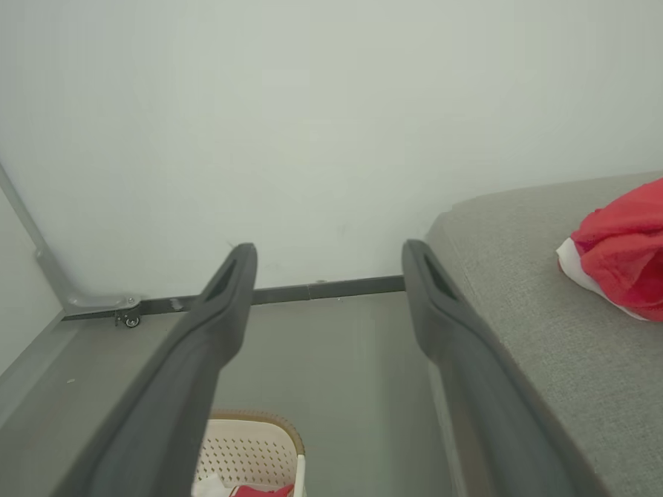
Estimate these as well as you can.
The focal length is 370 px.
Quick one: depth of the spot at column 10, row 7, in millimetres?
~644 mm
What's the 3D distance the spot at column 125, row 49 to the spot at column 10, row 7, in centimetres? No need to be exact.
~24 cm
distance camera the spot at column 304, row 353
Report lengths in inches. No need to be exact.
~32 in
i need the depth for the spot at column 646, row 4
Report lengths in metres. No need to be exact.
~0.60 m
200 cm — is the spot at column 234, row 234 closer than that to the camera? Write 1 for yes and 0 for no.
1
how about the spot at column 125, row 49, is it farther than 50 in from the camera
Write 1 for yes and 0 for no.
0
